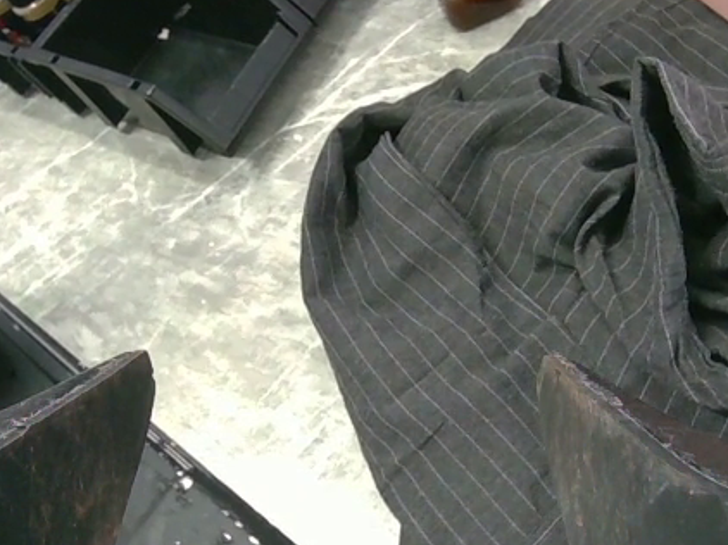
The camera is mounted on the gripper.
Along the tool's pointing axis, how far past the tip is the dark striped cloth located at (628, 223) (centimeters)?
Looks like 14.9 centimeters.
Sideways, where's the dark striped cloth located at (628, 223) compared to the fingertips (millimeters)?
129 millimeters to the right.
